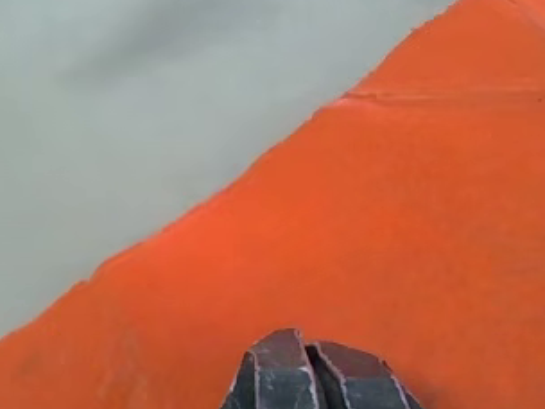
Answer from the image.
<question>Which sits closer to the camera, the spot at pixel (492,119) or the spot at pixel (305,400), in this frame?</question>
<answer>The spot at pixel (305,400).</answer>
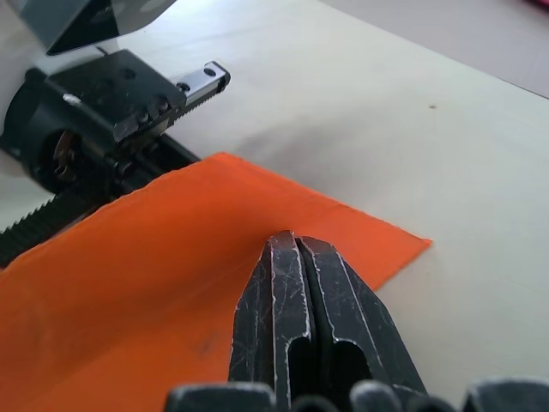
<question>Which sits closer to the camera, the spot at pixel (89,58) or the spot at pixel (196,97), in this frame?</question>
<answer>The spot at pixel (89,58).</answer>
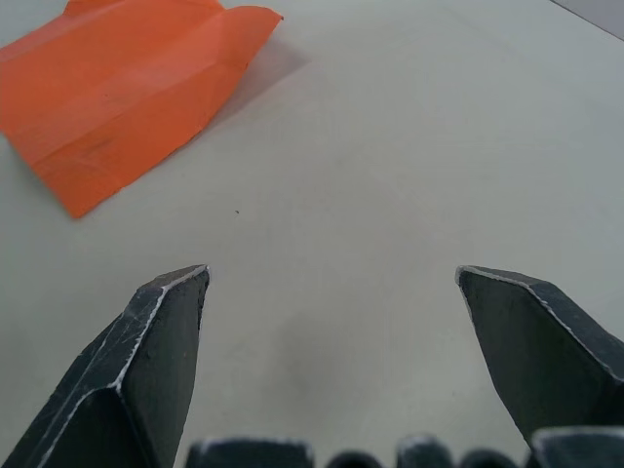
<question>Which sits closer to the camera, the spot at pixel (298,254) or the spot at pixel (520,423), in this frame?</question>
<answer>The spot at pixel (520,423).</answer>
